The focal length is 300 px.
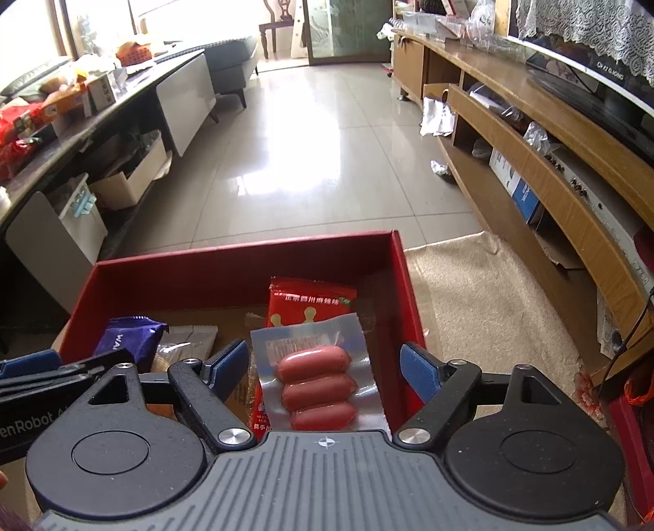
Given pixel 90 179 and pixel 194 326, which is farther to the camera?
pixel 90 179

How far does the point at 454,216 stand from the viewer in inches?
28.69

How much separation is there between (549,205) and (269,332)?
16.81 inches

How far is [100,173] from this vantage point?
2.026 ft

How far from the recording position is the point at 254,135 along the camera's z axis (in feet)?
3.700

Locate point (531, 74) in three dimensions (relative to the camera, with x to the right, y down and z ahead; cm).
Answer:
(47.4, -46.8, 47.0)

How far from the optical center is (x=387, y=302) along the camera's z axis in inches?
9.25

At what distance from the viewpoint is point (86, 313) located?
0.210m

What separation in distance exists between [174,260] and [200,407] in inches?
7.67

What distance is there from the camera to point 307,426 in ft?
0.508

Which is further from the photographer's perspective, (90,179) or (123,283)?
(90,179)

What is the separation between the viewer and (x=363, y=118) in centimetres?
116.7

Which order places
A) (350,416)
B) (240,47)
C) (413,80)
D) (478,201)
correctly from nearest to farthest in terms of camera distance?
1. (350,416)
2. (478,201)
3. (413,80)
4. (240,47)

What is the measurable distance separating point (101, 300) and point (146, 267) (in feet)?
0.208

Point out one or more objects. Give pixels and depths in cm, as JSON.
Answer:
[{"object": "blue wafer biscuit packet", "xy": [127, 335], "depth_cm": 17.6}, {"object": "long wooden cabinet", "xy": [531, 143], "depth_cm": 38.7}, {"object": "red box", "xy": [245, 253], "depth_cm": 22.8}, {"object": "beige cloth", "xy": [491, 306], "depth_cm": 24.5}, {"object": "red snack packet", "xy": [311, 302], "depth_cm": 20.4}]

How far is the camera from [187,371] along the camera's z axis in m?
0.084

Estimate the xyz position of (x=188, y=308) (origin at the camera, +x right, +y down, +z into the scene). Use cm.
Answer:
(-13.3, 3.1, 26.9)

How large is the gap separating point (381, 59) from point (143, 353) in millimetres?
2624
